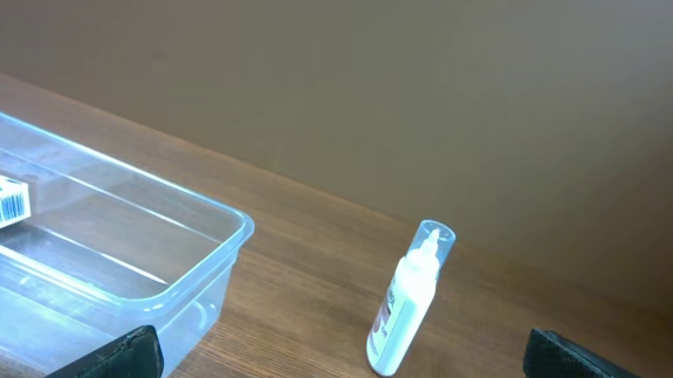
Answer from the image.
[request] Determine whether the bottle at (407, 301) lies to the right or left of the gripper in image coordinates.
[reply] Right
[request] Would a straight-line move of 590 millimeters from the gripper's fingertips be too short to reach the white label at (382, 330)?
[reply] No
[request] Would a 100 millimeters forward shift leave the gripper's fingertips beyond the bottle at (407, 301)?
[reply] No
